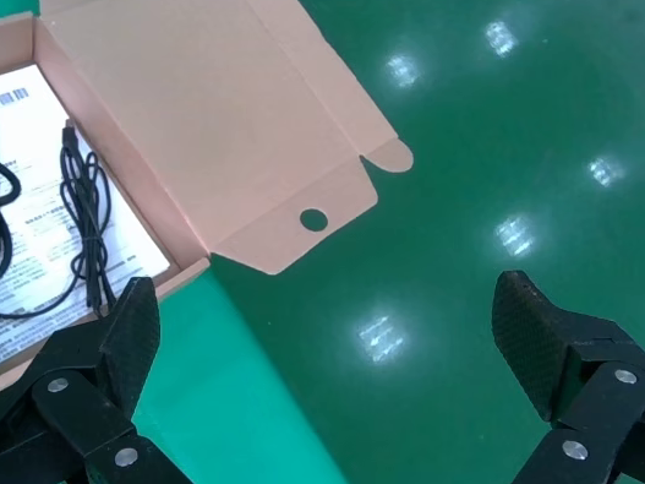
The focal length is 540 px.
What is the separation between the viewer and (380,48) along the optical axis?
0.579 meters

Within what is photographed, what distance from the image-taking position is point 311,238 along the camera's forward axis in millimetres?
449

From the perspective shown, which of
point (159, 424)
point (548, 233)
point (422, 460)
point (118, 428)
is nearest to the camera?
point (118, 428)

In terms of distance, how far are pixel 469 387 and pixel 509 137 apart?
275 millimetres

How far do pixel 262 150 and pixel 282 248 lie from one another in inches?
3.54

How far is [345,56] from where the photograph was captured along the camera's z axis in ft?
1.840

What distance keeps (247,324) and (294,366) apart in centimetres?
5.3

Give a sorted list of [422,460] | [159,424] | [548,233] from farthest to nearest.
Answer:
[548,233] → [422,460] → [159,424]

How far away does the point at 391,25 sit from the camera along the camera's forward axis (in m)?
0.598

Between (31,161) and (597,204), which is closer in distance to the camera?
(31,161)

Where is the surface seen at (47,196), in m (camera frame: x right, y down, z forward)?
(-0.218, -0.036, 0.411)

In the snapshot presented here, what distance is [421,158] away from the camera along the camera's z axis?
55.0cm

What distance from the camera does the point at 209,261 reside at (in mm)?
412

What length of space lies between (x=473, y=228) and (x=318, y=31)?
25.4cm

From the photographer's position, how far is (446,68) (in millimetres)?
599

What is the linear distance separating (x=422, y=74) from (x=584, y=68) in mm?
238

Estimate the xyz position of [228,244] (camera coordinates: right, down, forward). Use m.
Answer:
(-0.074, 0.002, 0.417)

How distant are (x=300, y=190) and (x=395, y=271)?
0.122 meters

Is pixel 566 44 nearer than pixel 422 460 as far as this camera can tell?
No

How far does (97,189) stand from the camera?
42.8cm

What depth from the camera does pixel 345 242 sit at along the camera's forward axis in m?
0.497

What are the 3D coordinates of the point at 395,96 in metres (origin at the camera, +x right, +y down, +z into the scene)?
(0.075, -0.150, 0.563)

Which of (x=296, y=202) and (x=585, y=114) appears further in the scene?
(x=585, y=114)
